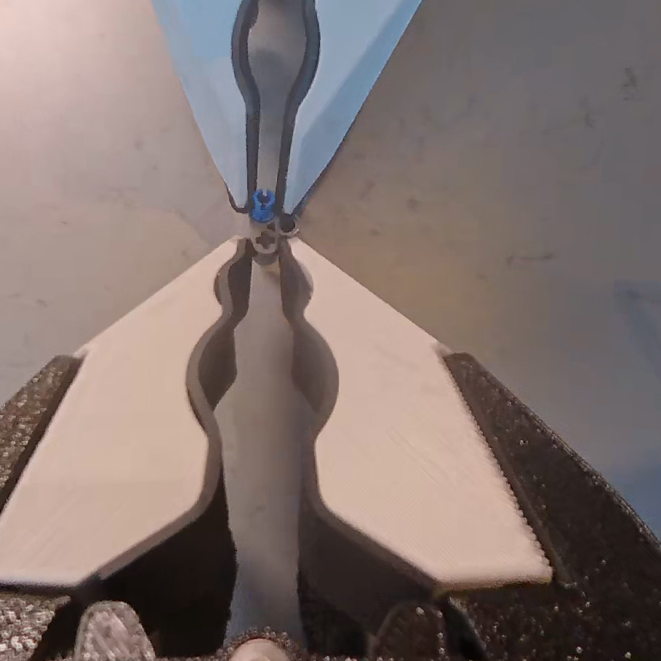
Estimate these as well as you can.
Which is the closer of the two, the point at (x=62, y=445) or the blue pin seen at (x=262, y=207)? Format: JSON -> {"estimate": "point at (x=62, y=445)"}
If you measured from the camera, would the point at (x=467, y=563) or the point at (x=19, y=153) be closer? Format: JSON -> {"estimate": "point at (x=467, y=563)"}
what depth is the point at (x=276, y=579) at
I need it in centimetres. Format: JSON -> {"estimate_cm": 15.5}
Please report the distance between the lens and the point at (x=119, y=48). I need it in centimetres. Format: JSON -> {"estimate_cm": 17.6}
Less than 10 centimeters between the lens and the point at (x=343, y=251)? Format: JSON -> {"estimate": false}
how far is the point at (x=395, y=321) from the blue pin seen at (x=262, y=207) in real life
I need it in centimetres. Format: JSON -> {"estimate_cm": 5.8}
